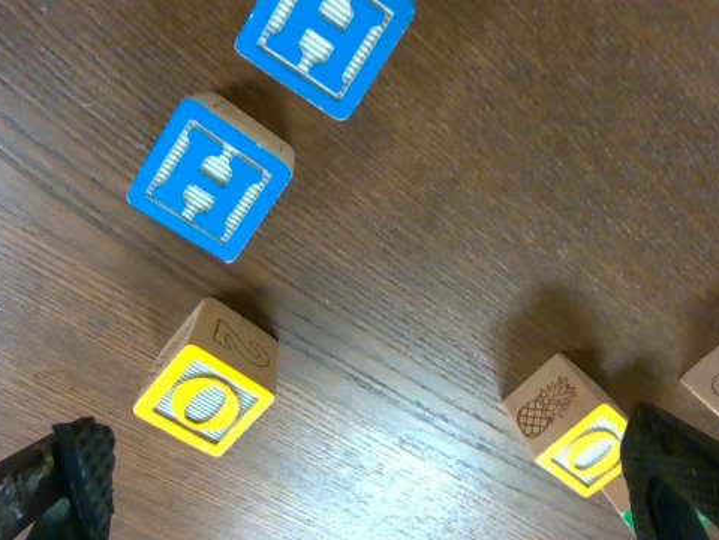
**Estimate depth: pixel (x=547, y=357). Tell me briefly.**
The depth of pixel (x=547, y=357) is 183 mm.

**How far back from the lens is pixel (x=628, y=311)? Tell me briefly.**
The photo places pixel (x=628, y=311) at a depth of 179 mm.

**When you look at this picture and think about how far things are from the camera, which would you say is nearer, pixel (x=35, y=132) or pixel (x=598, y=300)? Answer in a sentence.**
Measured from the camera, the closer of pixel (x=35, y=132) and pixel (x=598, y=300) is pixel (x=35, y=132).

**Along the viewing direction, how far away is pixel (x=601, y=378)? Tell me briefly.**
The photo places pixel (x=601, y=378) at a depth of 190 mm.

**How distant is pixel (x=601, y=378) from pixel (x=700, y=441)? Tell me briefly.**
The distance from pixel (x=700, y=441) to pixel (x=601, y=378) is 127 mm.

